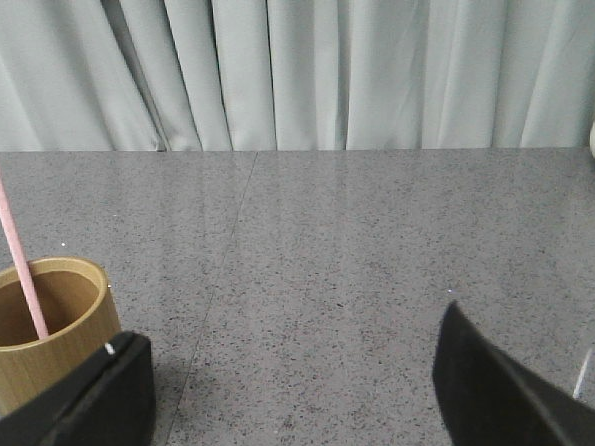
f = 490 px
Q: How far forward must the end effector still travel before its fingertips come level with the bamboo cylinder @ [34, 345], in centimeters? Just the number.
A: 12.0
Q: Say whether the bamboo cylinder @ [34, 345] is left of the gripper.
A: Yes
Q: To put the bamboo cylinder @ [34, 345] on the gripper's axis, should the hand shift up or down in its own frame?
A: down
